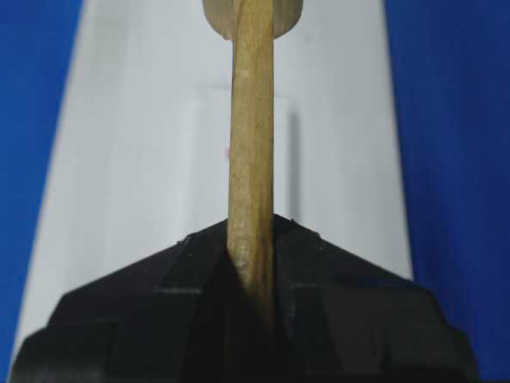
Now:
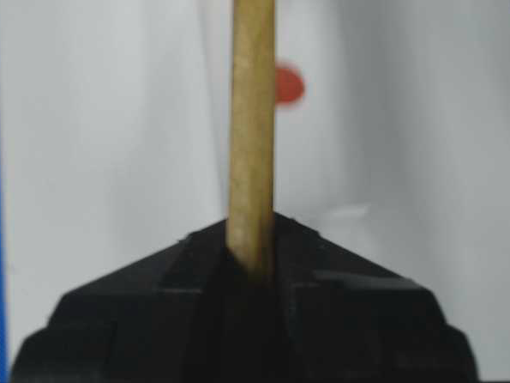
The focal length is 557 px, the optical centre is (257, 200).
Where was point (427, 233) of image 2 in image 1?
out of view
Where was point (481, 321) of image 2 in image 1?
out of view
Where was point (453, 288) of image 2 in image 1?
out of view
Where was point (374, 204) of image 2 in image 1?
out of view
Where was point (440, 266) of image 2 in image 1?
out of view
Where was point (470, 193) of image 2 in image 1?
out of view
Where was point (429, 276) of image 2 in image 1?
out of view
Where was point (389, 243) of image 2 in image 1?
out of view
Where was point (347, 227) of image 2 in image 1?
out of view
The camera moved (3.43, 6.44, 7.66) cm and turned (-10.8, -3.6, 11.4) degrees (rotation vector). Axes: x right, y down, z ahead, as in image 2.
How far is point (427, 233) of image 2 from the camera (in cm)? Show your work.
Match in image 1: out of view, so can't triangulate
Estimated depth: about 23.5 cm
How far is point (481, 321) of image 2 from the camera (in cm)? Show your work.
Match in image 1: out of view, so can't triangulate
Estimated depth: about 22.5 cm
